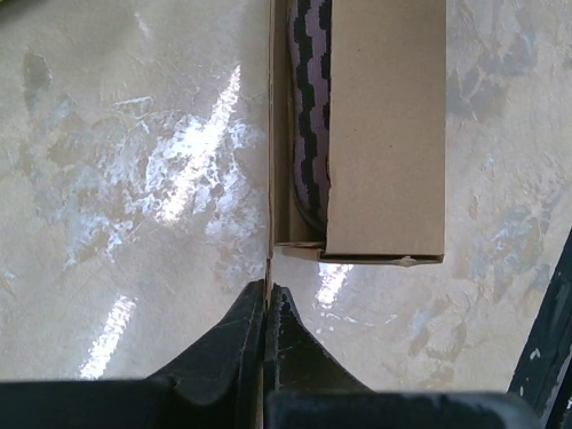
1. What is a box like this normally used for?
Holding or packaging items
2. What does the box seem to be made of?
It seems to be made of cardboard.
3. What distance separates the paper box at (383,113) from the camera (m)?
Approximately 0.169 metres.
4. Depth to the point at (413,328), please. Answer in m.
Its depth is about 0.266 metres.
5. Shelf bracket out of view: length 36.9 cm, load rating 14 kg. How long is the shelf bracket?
The shelf bracket is 36.9 cm long.
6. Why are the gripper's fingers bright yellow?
The gripper's fingers aren't yellow; they are black.
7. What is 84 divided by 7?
12
